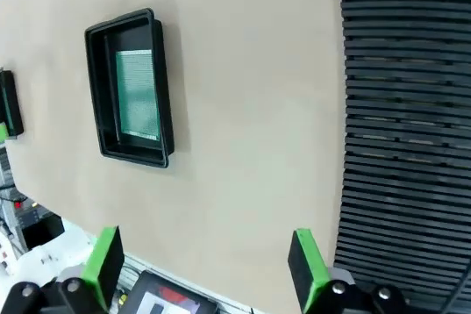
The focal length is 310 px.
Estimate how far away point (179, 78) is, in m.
0.365
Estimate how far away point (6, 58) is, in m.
0.698
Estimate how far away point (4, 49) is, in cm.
69.3
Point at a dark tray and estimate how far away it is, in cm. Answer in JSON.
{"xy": [124, 46], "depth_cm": 40.7}
